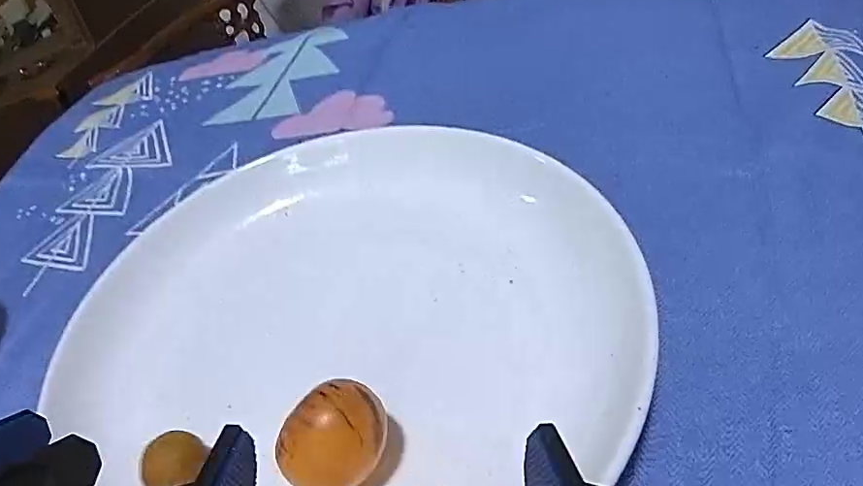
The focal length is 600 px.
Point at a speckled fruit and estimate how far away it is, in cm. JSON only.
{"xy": [334, 440], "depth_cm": 18.4}
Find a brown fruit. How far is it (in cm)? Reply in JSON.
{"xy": [174, 460], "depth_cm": 20.2}
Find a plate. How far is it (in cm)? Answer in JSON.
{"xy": [438, 246], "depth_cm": 27.8}
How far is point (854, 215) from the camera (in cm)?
22.9
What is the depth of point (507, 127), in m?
0.336
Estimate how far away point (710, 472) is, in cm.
18.0
